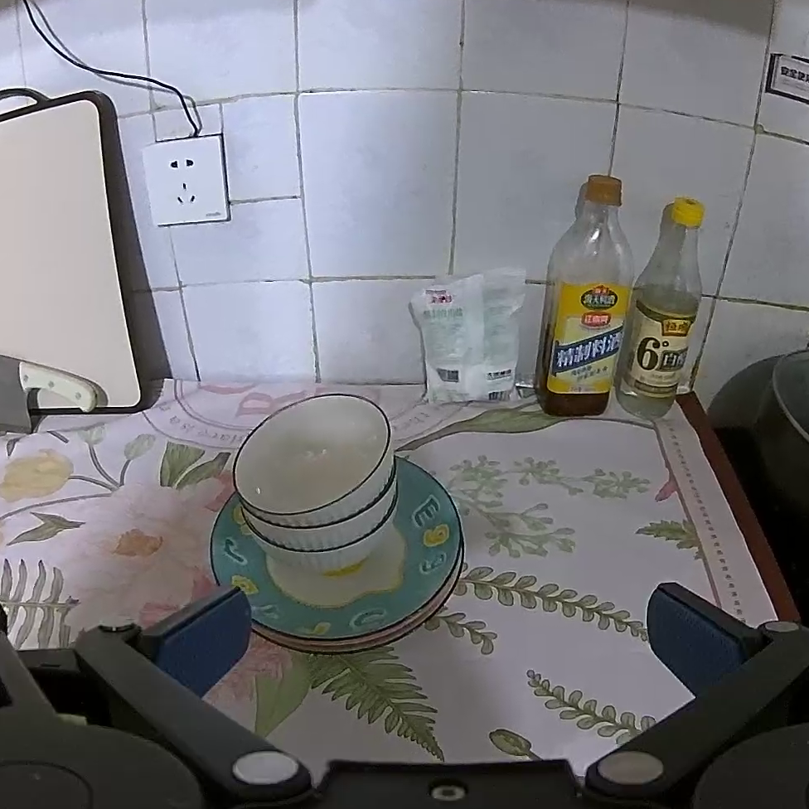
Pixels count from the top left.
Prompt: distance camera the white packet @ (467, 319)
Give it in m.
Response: Somewhere near 0.639 m.

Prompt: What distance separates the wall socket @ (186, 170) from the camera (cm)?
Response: 54.3 cm.

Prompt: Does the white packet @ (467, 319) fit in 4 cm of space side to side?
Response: No

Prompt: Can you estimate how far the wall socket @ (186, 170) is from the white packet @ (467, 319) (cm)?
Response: 33.7 cm or so.

